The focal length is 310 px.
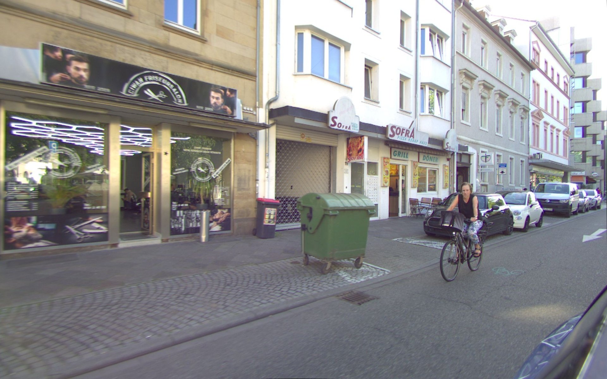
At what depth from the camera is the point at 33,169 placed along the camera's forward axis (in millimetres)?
10622

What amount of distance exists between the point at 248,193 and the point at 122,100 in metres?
3.99

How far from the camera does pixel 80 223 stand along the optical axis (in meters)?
6.47

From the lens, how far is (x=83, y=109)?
6.30 m

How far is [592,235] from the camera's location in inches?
410

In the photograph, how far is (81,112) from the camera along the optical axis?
21.3ft

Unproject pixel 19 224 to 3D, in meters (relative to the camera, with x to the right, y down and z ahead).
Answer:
(-5.23, 0.70, 5.86)

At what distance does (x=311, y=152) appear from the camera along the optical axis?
43.3 ft

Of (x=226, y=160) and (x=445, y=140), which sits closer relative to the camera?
(x=226, y=160)

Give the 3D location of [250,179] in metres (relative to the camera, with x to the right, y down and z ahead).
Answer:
(-1.43, -0.18, 9.08)

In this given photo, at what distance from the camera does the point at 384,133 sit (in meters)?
11.7

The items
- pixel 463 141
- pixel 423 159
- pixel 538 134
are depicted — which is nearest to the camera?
pixel 423 159

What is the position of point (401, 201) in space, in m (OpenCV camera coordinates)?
(4.73, 0.72, 14.49)

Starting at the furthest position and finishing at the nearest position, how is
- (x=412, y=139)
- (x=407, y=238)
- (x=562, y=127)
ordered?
(x=562, y=127), (x=412, y=139), (x=407, y=238)

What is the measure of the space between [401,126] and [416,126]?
9.92 feet

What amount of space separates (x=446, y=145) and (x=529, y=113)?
17.7 meters

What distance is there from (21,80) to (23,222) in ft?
8.32

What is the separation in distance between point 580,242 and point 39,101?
1355cm

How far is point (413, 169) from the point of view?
586 inches

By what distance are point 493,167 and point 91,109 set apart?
20.9 meters

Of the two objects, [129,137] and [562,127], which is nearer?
[129,137]

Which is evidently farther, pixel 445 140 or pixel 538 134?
pixel 538 134

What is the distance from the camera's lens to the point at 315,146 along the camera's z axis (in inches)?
509
